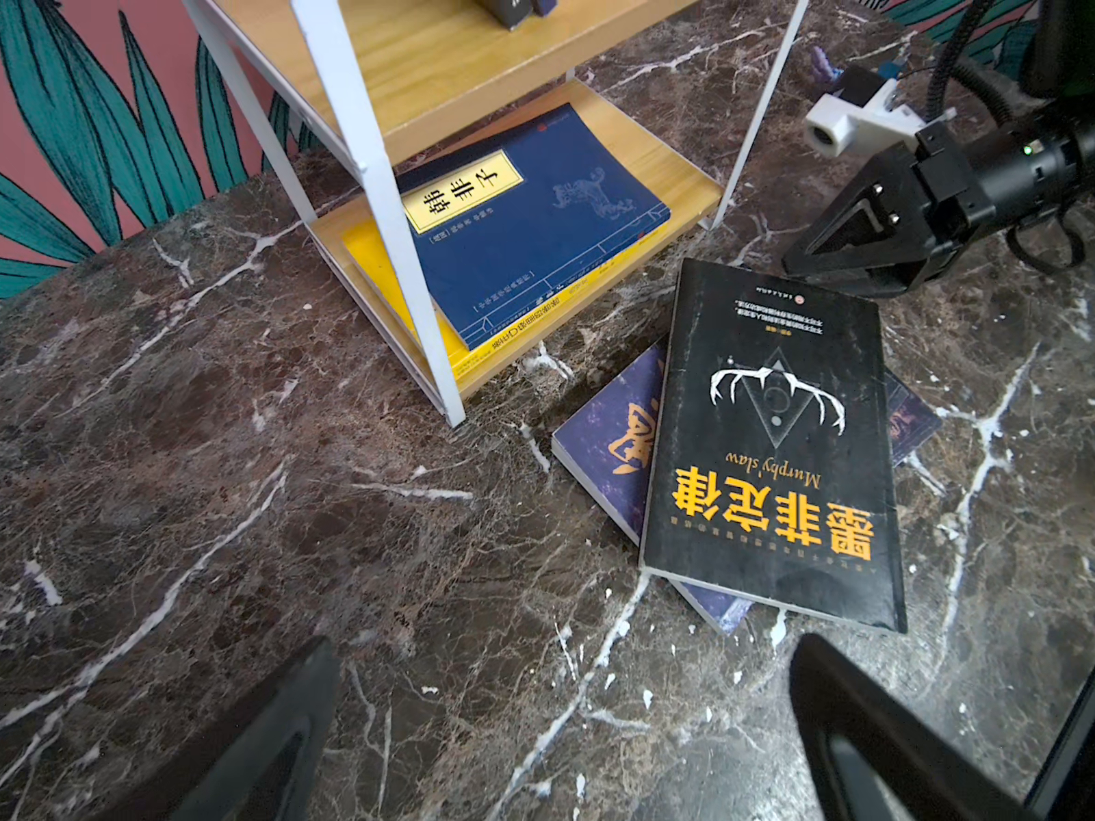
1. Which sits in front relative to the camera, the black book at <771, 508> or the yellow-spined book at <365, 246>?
black book
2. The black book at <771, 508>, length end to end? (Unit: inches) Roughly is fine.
8
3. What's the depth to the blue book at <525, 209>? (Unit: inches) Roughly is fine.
14
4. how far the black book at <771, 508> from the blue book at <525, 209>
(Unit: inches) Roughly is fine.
10
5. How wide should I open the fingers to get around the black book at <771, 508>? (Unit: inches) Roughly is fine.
6
